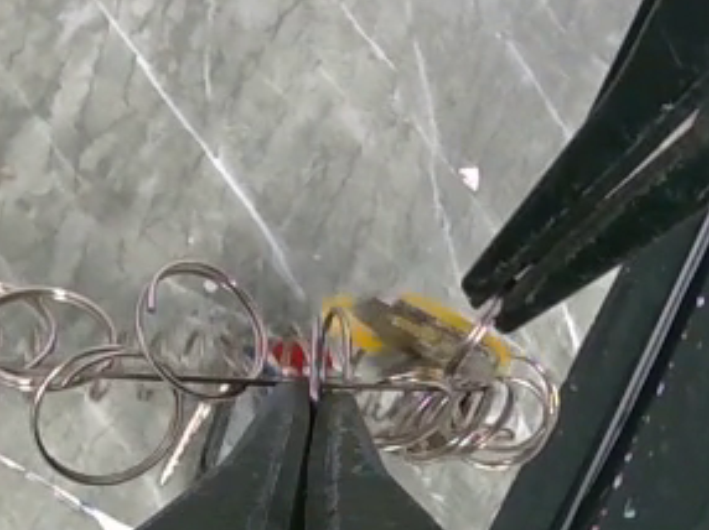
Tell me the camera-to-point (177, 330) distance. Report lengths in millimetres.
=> 325 millimeters
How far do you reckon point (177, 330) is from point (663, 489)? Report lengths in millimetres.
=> 198 millimeters
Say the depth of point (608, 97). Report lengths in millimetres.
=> 117 millimeters
